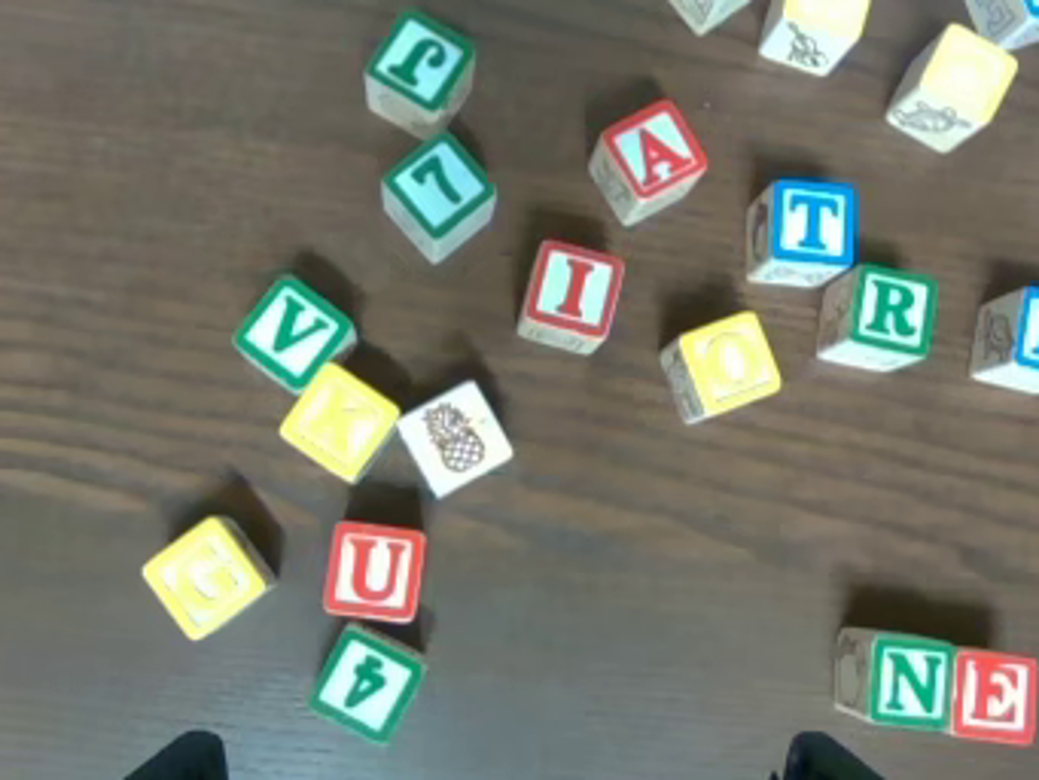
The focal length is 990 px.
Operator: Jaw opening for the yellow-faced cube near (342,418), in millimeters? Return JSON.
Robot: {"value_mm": 30}
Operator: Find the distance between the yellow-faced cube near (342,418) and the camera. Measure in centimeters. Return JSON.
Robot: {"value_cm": 33.2}
